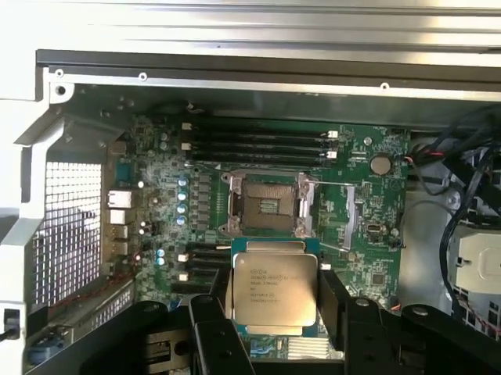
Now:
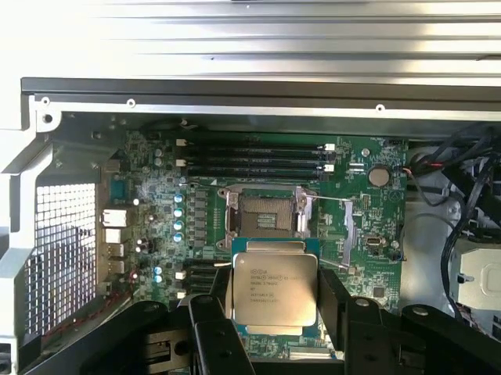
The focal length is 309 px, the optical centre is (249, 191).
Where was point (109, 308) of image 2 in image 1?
[112, 287]
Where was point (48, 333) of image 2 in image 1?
[54, 305]
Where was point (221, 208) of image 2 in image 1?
[225, 193]
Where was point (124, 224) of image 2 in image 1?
[128, 205]
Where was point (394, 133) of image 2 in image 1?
[396, 122]
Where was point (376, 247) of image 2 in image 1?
[376, 234]
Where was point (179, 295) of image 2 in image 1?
[181, 278]
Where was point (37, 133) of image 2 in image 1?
[50, 105]
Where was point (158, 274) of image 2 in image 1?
[161, 257]
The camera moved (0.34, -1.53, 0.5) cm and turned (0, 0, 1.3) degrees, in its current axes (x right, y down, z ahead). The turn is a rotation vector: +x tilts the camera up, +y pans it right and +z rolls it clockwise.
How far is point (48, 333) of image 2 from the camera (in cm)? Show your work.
Same point in image 1: (54, 305)
Lens distortion: small
Corrected for the turn = (54, 305) rotated by (0, 0, -1.3) degrees = (57, 309)
Disparity in y = 309 - 333 = -24 px
Pixels from centre = 309 - 191 = 118 px
Depth = (focal length * move down - pixels from centre * move ahead) / disparity = (309 * (-1.53) - 118 * 0.5) / (-24) = (-472.77 - 59) / (-24) = -531.77 / (-24) = 22.2 cm
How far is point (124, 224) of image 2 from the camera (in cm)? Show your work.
Same point in image 1: (128, 205)
Lens distortion: small
Corrected for the turn = (128, 205) rotated by (0, 0, -1.3) degrees = (128, 208)
Disparity in y = 208 - 224 = -16 px
Pixels from centre = 208 - 191 = 17 px
Depth = (focal length * move down - pixels from centre * move ahead) / disparity = (309 * (-1.53) - 17 * 0.5) / (-16) = (-472.77 - 8.5) / (-16) = -481.27 / (-16) = 30.1 cm
